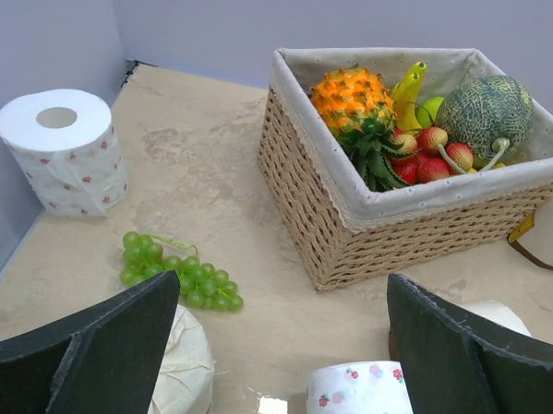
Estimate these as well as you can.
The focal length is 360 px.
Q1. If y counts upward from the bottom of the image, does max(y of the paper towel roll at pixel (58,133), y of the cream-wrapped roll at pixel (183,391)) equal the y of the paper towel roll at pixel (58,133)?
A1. Yes

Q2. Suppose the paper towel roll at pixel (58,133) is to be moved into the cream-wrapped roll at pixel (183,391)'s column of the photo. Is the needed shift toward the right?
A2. Yes

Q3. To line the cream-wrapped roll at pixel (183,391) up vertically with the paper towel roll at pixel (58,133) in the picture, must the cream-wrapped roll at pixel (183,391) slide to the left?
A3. Yes

